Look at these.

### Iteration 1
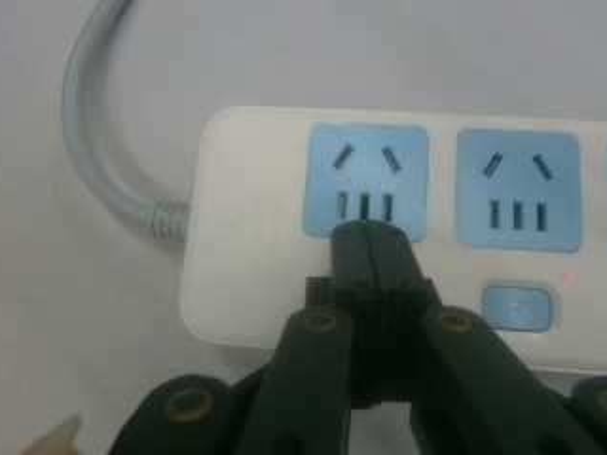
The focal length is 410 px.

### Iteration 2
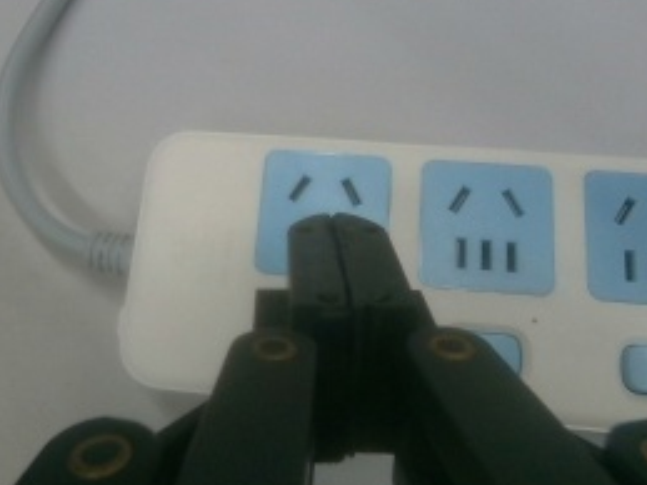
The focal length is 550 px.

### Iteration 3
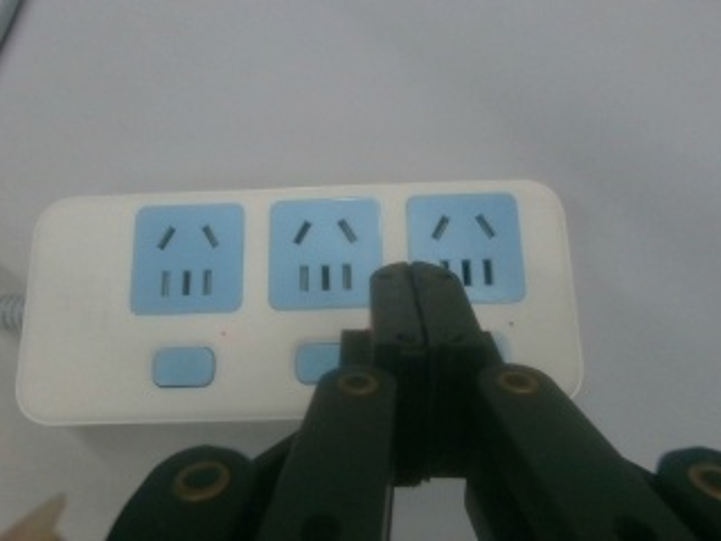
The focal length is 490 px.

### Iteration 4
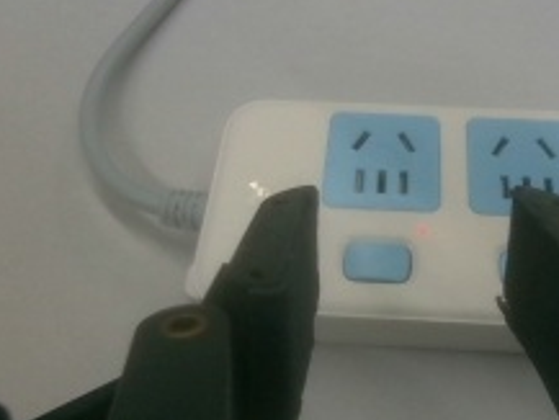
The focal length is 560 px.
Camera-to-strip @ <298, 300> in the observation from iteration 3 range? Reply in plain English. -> The strip @ <298, 300> in the observation from iteration 3 lies at roughly 14.6cm from the camera.
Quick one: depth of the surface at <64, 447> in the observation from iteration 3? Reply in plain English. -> The surface at <64, 447> in the observation from iteration 3 lies at roughly 16.8cm from the camera.
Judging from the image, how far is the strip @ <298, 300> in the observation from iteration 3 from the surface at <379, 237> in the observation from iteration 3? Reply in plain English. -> A straight line from the strip @ <298, 300> in the observation from iteration 3 to the surface at <379, 237> in the observation from iteration 3 would be 3.1cm long.
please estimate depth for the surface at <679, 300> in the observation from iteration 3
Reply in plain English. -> The distance from the camera to the surface at <679, 300> in the observation from iteration 3 comes out to 17.6cm.
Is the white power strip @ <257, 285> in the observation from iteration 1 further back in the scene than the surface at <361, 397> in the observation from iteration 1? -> Yep
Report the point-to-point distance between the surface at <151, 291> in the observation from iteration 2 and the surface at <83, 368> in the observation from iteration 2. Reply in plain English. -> The distance of the surface at <151, 291> in the observation from iteration 2 from the surface at <83, 368> in the observation from iteration 2 is about 4.6cm.
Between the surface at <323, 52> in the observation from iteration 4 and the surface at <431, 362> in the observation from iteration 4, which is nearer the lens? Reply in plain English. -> In the depth comparison of the surface at <431, 362> in the observation from iteration 4 and the surface at <323, 52> in the observation from iteration 4, the closer one is the surface at <431, 362> in the observation from iteration 4.
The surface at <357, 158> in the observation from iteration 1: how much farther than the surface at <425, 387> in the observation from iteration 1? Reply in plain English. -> Measured from the camera, the surface at <357, 158> in the observation from iteration 1 sits behind the surface at <425, 387> in the observation from iteration 1 by 4.8cm.
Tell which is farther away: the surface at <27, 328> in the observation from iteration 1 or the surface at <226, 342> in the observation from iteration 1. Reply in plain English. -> Looking at the surface at <27, 328> in the observation from iteration 1 and the surface at <226, 342> in the observation from iteration 1, the one further back is the surface at <27, 328> in the observation from iteration 1.
